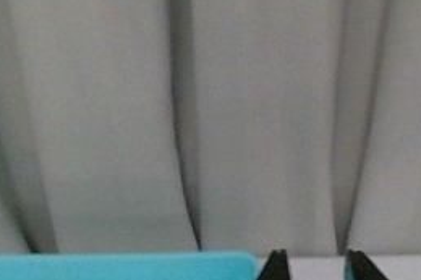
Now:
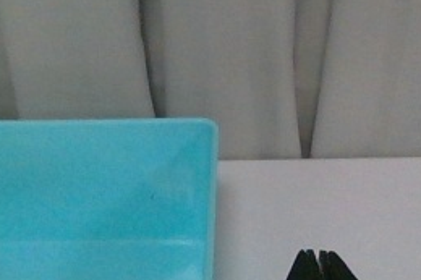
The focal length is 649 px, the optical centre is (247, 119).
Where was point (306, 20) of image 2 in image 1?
[346, 128]
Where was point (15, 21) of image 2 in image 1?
[48, 137]
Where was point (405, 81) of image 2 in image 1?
out of view
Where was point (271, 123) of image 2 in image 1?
[308, 224]
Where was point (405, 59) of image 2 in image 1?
out of view
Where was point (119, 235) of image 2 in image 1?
out of view
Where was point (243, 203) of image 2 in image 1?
out of view
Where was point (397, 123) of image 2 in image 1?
out of view
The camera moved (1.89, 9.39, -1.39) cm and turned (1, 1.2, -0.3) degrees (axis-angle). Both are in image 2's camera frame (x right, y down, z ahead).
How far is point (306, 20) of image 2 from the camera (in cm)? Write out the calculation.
Same point in image 1: (346, 128)
Lens distortion: small
With the camera's turn undone = (346, 128) rotated by (-1, -1.2, 0.3) degrees = (332, 140)
Disparity in y = 140 - 20 = 120 px
Pixels from centre = 140 - 119 = 21 px
Depth = (focal length * move down - pixels from centre * move ahead) / disparity = (649 * 9.39 - 21 * (-1.39)) / 120 = (6094.11 - (-29.19)) / 120 = 6123.3 / 120 = 51.0 cm
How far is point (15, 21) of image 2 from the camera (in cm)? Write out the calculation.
Same point in image 1: (48, 137)
Lens distortion: small
With the camera's turn undone = (48, 137) rotated by (-1, -1.2, 0.3) degrees = (33, 147)
Disparity in y = 147 - 21 = 126 px
Pixels from centre = 147 - 119 = 28 px
Depth = (focal length * move down - pixels from centre * move ahead) / disparity = (649 * 9.39 - 28 * (-1.39)) / 126 = (6094.11 - (-38.92)) / 126 = 6133.03 / 126 = 48.7 cm
